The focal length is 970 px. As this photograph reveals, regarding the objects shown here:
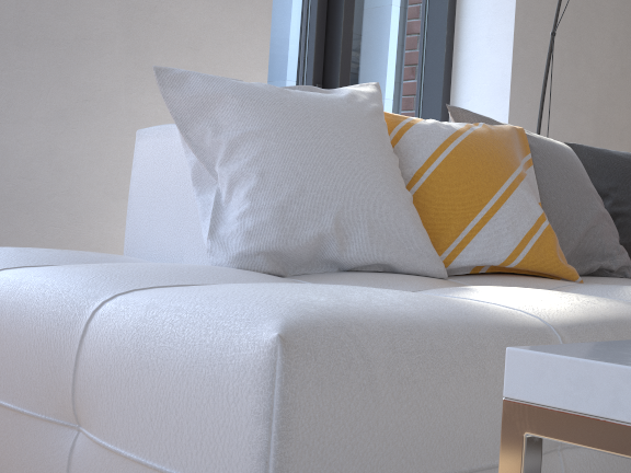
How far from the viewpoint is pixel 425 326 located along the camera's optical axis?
3.84 ft

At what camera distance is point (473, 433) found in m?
1.17

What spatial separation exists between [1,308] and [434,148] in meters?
1.05

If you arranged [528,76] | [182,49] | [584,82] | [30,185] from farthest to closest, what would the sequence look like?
[584,82] → [528,76] → [182,49] → [30,185]

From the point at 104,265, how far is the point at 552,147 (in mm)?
1400

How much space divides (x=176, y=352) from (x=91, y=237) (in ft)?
6.00

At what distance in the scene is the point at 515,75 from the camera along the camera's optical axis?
4131mm

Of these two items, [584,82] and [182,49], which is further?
[584,82]

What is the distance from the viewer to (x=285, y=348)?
3.29 ft

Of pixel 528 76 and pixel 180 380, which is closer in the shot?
pixel 180 380

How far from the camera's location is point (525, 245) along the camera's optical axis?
2.13 meters

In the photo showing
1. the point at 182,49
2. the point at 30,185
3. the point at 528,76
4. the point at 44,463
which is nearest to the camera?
the point at 44,463

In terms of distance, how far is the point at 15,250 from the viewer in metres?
1.85

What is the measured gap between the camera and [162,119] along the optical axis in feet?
9.87

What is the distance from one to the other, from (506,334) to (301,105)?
848 mm

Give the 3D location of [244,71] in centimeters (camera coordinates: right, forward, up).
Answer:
(-23, 320, 54)

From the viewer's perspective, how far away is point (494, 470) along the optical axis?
1202mm

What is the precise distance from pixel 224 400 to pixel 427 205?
3.74 feet

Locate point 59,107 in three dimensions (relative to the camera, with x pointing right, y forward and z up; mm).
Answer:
(-717, 2793, 363)

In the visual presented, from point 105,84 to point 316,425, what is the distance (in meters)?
2.07

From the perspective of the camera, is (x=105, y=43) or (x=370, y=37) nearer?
(x=105, y=43)

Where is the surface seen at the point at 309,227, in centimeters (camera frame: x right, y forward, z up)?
(-1, 183, 2)

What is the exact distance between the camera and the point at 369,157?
1949mm
